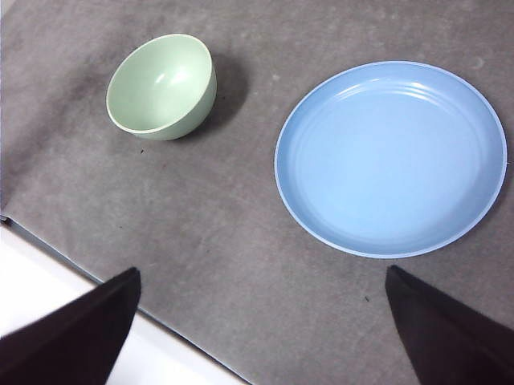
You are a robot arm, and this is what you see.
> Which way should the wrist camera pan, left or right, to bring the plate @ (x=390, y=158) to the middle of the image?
Right
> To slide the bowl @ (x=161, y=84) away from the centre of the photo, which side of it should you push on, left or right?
Right
